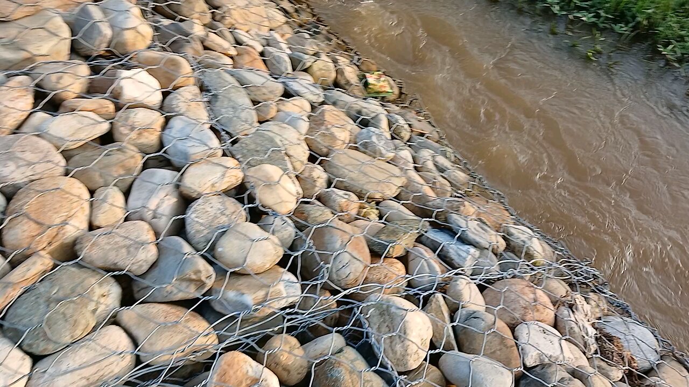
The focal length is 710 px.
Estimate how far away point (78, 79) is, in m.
1.94
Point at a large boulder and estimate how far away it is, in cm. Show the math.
Position in the image: (398, 330)
Edges: (373, 294), (420, 363)
Span in the image = √((420 - 373)² + (363 - 294)²) = 83 px
Physical span ≈ 20.4 cm
Depth = focal length · physical span / span in the image = 710 · 20.4 / 83 = 174.5 cm
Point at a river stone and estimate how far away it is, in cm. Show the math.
Position in the image: (168, 333)
Edges: (116, 319), (213, 345)
Span in the image = √((213 - 116)² + (345 - 319)²) = 100 px
Physical span ≈ 22.6 cm
Depth = focal length · physical span / span in the image = 710 · 22.6 / 100 = 160.5 cm
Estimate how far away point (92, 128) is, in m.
1.84
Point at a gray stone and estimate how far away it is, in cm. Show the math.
Position in the image: (119, 248)
Edges: (74, 249), (155, 246)
Span in the image = √((155 - 74)² + (249 - 246)²) = 81 px
Physical span ≈ 18.9 cm
Depth = focal length · physical span / span in the image = 710 · 18.9 / 81 = 165.7 cm
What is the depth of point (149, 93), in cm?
201.8
